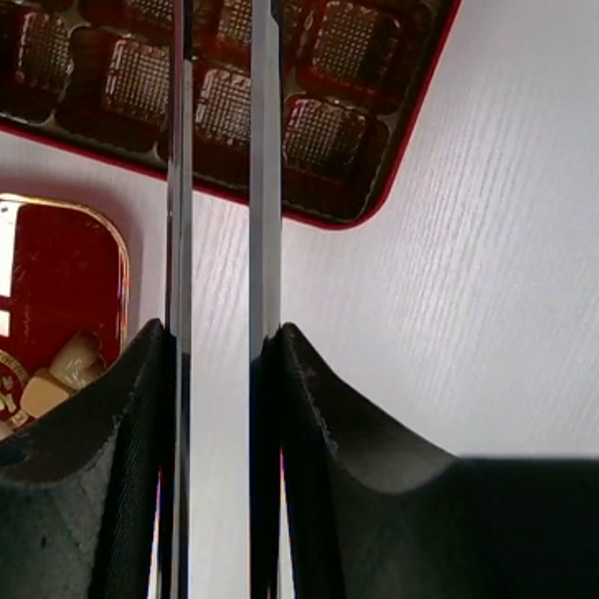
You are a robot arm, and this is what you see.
If I flick the glossy red tray at <4, 274> sideways toward whichever left-or-right border of the image is farthest, does it go left or right?
Answer: Right
To centre the glossy red tray at <4, 274> in the shot, which way should the camera pan, left or right?
Answer: Left
